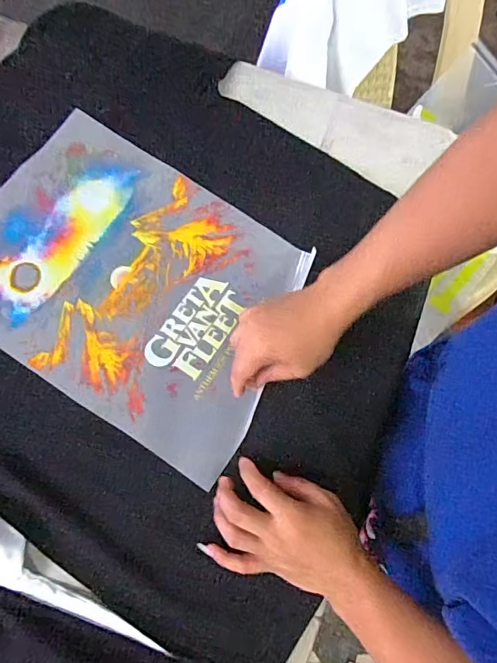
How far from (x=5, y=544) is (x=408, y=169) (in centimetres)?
63.6

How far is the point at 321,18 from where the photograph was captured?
692mm

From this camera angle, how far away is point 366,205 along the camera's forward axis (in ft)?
1.931

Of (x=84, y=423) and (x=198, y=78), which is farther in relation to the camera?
(x=198, y=78)

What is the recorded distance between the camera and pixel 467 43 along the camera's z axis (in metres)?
0.938

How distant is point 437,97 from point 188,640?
1.054 m

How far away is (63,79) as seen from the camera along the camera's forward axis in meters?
0.614

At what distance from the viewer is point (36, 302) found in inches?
21.52

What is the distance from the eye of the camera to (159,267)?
0.563 metres

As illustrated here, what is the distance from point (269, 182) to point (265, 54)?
302 millimetres

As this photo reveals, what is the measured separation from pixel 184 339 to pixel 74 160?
0.277m

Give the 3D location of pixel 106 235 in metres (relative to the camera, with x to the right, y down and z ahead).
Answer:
(-0.173, -0.116, 0.576)

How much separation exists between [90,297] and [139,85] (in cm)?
29.1

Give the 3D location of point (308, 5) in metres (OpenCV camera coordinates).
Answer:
(0.083, -0.449, 0.679)

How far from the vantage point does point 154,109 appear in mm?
626

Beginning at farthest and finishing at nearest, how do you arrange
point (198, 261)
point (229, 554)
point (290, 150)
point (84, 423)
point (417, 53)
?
1. point (417, 53)
2. point (290, 150)
3. point (198, 261)
4. point (84, 423)
5. point (229, 554)

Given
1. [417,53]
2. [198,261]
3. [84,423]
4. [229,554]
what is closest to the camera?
[229,554]

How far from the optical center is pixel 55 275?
1.831 feet

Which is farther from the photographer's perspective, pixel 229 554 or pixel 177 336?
pixel 177 336

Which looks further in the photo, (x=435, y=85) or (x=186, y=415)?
(x=435, y=85)

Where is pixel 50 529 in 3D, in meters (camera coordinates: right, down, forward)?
(-0.203, 0.202, 0.464)

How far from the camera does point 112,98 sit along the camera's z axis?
620mm

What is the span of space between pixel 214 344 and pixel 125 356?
0.333ft
